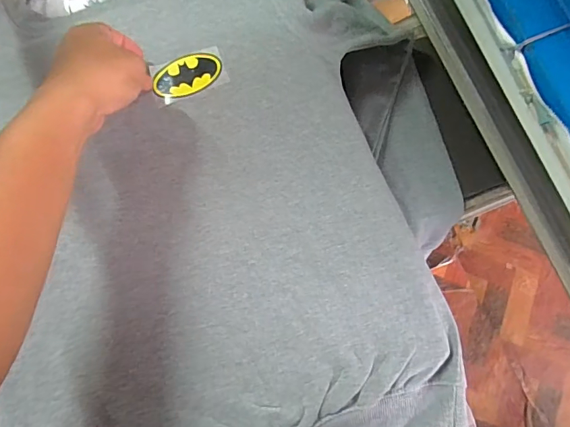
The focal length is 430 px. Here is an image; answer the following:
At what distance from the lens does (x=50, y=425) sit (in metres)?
0.38

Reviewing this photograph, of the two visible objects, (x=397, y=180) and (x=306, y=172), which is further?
(x=397, y=180)

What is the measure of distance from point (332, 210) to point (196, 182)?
0.14 m

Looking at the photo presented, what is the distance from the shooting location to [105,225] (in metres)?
0.42

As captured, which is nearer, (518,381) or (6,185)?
(6,185)

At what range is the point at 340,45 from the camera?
46.0 centimetres

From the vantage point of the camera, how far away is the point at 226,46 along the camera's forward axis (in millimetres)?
454

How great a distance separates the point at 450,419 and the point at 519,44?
0.32 metres

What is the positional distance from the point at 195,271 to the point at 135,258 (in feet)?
0.20

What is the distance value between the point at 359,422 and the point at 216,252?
204mm

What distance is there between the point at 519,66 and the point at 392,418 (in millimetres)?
321

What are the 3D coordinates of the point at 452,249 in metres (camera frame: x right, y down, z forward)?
(0.485, 0.105, 1.241)

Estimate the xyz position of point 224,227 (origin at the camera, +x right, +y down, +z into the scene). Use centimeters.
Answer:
(-5.9, 1.4, 41.6)

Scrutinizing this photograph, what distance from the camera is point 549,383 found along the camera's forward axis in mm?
1184

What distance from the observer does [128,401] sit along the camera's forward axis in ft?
1.26

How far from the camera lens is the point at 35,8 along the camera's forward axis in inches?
18.79

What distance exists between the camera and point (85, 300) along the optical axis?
40.5 cm

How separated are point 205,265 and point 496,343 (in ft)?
3.58

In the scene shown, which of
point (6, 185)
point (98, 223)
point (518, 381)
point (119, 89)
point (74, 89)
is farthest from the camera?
point (518, 381)

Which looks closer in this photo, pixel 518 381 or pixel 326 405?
pixel 326 405

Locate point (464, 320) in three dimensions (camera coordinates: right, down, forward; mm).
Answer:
(515, 308, 1226)

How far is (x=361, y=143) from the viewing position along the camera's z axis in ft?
1.43

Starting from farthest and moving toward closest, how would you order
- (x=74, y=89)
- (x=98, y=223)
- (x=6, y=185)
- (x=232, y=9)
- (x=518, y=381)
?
(x=518, y=381), (x=232, y=9), (x=98, y=223), (x=74, y=89), (x=6, y=185)
